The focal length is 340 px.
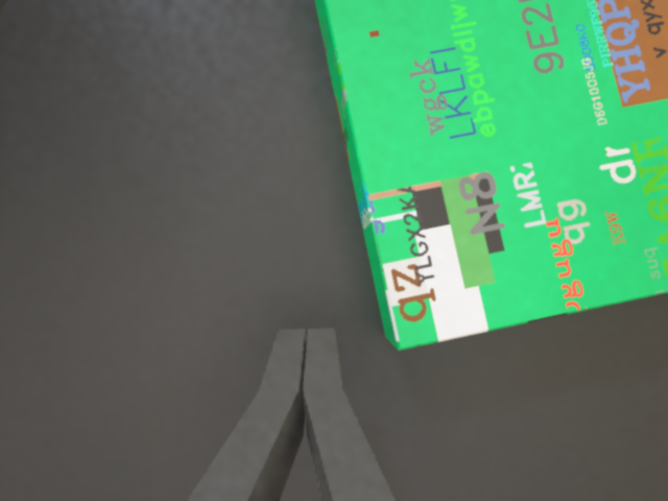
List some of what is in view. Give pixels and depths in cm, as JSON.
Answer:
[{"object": "box", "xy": [503, 156], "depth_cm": 12.4}]

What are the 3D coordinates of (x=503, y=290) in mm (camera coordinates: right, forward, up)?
(60, 121, -14)

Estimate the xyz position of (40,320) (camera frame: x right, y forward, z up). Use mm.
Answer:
(-122, 142, -29)

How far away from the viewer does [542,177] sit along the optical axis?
124 mm

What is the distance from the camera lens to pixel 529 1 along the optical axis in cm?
12.8

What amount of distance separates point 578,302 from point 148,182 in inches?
6.90

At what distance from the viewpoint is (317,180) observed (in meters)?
0.149

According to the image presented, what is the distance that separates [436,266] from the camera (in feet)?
0.396

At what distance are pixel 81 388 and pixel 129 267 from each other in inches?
2.08

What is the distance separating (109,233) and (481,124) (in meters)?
0.156

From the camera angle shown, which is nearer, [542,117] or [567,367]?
[542,117]

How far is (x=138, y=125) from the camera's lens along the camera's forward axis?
148 mm

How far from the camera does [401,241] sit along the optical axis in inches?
4.76

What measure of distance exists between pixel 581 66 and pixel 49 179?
0.716 feet

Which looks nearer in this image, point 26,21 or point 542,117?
point 542,117

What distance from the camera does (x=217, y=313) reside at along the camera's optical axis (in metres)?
0.144

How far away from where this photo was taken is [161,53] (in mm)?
151
